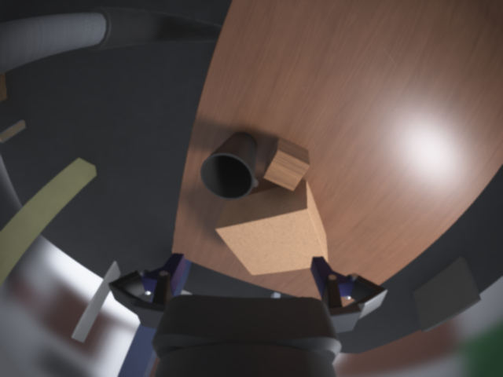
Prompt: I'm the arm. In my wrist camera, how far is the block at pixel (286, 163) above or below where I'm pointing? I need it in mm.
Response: 36 millimeters up

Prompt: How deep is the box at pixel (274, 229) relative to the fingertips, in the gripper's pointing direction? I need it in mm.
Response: 206 millimeters

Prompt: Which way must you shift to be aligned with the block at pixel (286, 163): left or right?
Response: right

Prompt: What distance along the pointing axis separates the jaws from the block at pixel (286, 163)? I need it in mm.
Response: 191 millimeters

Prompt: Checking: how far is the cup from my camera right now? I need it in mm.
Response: 354 millimeters

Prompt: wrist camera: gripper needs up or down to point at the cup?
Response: up

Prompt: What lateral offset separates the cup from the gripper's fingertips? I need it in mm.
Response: 33 millimeters left

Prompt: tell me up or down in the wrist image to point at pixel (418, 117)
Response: up

